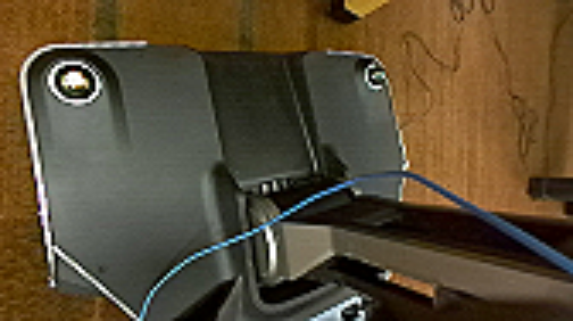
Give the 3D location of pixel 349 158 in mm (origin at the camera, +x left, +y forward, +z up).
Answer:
(-123, 603, 4)

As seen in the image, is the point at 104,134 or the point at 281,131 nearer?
the point at 104,134

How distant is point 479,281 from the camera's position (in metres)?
0.194

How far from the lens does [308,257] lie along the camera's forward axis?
0.374 m

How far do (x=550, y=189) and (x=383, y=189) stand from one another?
5.082 ft

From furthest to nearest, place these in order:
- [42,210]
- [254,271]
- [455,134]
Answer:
[455,134] > [254,271] > [42,210]

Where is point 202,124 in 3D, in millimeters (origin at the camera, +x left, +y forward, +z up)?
(125, 465, 54)

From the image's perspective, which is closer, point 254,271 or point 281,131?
point 254,271

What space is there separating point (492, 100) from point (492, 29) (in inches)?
13.88

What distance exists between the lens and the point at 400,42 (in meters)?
1.146

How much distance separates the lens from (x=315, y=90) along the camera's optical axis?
0.579 metres

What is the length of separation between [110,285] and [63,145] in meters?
0.188

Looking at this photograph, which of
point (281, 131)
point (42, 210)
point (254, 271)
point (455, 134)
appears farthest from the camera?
point (455, 134)

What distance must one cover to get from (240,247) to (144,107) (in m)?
0.240

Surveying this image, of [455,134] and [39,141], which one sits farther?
[455,134]

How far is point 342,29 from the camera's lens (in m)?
1.000

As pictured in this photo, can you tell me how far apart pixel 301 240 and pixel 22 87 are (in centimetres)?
38.0

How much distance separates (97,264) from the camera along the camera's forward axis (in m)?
0.395

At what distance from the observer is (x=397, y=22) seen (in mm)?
1139

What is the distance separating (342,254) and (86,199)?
0.324 m

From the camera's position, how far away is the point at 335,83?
60.8 cm

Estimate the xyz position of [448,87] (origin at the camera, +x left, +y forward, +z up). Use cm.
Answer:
(-68.4, 130.4, 31.1)

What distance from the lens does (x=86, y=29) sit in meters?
0.637
